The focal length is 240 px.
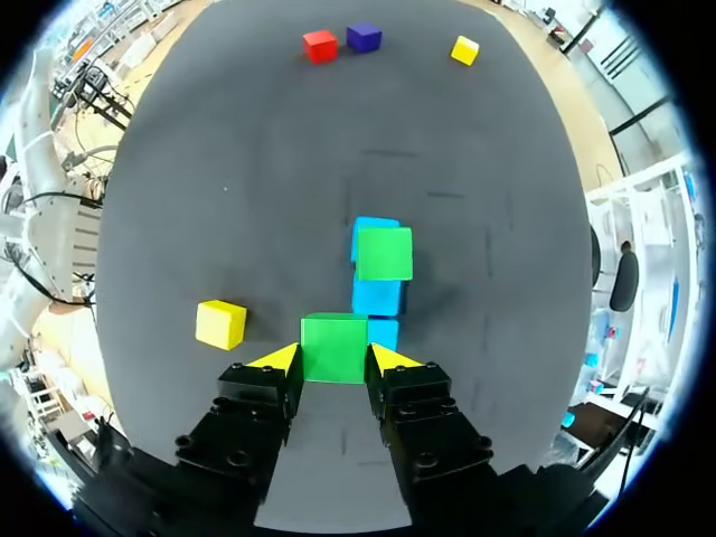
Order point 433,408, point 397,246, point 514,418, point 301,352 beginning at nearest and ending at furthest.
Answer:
point 433,408
point 301,352
point 397,246
point 514,418

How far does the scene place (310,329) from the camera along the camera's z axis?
3.88 inches

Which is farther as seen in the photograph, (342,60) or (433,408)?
(342,60)

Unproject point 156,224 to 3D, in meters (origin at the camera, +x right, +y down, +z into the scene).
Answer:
(-0.194, -0.038, 0.188)

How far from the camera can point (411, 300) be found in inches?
7.18

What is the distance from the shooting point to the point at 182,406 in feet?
0.577

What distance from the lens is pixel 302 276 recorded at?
0.604 ft

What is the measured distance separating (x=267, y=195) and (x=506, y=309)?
240 millimetres

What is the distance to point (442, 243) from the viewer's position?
7.28 inches

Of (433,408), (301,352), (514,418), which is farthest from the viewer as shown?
(514,418)

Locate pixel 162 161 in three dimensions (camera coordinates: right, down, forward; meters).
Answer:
(-0.203, -0.112, 0.192)

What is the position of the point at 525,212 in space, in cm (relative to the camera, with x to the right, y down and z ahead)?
(18.8, -5.0, 18.6)

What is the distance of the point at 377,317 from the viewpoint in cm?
15.7

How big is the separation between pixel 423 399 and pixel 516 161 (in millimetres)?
256

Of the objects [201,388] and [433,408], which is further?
[201,388]

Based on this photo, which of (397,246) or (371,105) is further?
(371,105)

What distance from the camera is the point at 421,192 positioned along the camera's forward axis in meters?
0.188

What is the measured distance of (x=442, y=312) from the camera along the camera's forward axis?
181mm

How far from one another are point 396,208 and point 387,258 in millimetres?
76

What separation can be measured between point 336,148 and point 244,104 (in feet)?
0.391

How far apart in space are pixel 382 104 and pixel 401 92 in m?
0.031

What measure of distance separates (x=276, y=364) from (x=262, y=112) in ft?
0.744

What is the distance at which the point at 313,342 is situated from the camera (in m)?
0.098
